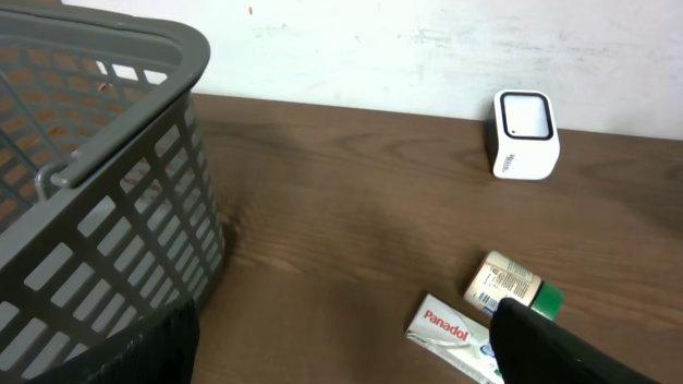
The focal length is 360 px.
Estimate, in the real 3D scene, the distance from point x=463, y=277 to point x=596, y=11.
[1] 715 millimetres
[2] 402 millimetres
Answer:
[2] 402 millimetres
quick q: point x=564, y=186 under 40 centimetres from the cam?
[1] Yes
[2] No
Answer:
[2] No
